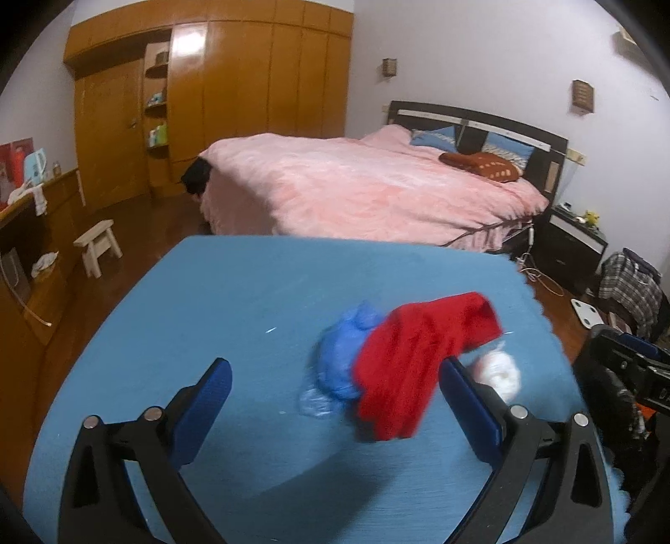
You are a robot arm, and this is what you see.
The blue table located at (235, 301) from the wooden wardrobe located at (235, 96), distance? I need it in inches. Just the number. -> 116
Compute the norm of the vector from the red cloth located at (418, 351) to the pink cover located at (377, 193). I need it in inches. Just the number. -> 21
Between the red cloth located at (418, 351) and the pink cover located at (377, 193), which is at greater depth? -> pink cover
I'd like the distance from the camera to pixel (246, 202). I need it in inches. Just the number. -> 30
From this vantage point, how far off is the wooden wardrobe located at (235, 96)? I need it in inches. Just the number. -> 83
Is the distance from the camera to the blue table located at (235, 301) greater than the distance to the white wad located at (498, 372)? -> Yes.
From where the camera stands, is pixel (139, 294) or pixel (158, 195) closer? -> pixel (139, 294)
Where along the depth axis is pixel (342, 495), counting from the camera? I need it in inches. Just the number. -> 5
